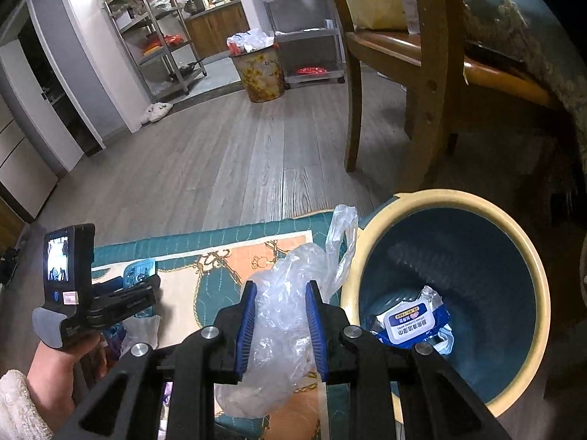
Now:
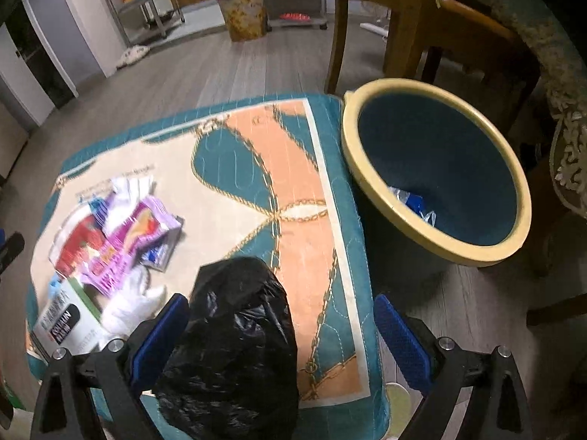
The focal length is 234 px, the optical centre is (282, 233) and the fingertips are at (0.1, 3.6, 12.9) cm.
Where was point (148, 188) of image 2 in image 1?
[155, 331]
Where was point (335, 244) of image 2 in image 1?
[319, 417]
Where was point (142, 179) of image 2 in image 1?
[149, 319]
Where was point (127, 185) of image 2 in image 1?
[136, 325]
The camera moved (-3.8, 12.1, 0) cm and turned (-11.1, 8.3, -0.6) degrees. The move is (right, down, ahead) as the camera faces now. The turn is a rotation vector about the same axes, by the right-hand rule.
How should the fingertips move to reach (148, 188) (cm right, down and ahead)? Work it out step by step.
In image 1: (155, 331)
Lens distortion: too large to triangulate
Depth by eye: about 23.3 cm
Right of the camera: about -15.3 cm
Down from the camera: about -5.1 cm
Offset = (right, down, depth) - fingertips = (-15.3, -5.1, 23.3) - (0.1, 3.6, 12.9) = (-15.4, -8.7, 10.4) cm
Between the fingers? no
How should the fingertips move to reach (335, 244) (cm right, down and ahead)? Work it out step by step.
In image 1: (319, 417)
Lens distortion: too large to triangulate
Depth by eye: about 19.4 cm
Right of the camera = (x - centre x) * depth / focal length = (335 - 282) * 19.4 / 234 = 4.4 cm
Down from the camera = (y - centre y) * depth / focal length = (244 - 233) * 19.4 / 234 = 0.9 cm
Offset = (right, down, depth) - fingertips = (4.4, 0.9, 19.4) - (0.1, 3.6, 12.9) = (4.3, -2.7, 6.5) cm
Between the fingers? no
